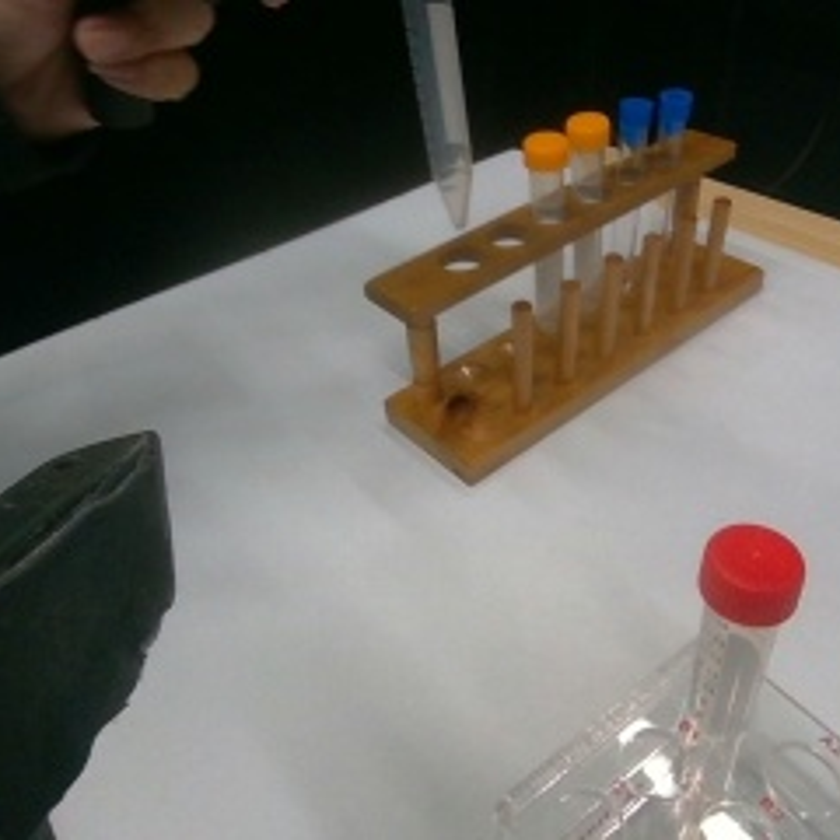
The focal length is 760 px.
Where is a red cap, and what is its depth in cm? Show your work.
Location: (754, 561)
Opposite edges: (701, 575), (803, 575)
Size in the image = 803 - 701 = 102 px
Physical size ≈ 2.0 cm
Depth = focal length · physical size / size in the image = 760 · 2.0 / 102 = 14.9 cm
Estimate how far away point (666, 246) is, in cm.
43.4
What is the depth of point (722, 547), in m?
0.164
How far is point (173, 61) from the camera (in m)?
0.274
